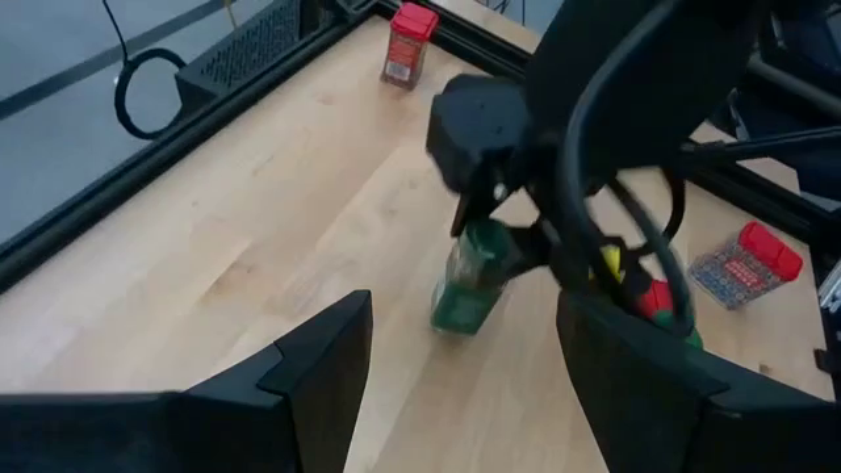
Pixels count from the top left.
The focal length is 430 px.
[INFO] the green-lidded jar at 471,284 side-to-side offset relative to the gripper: 1 in to the right
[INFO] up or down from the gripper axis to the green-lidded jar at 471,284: down
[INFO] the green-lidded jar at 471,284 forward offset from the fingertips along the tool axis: 7 in
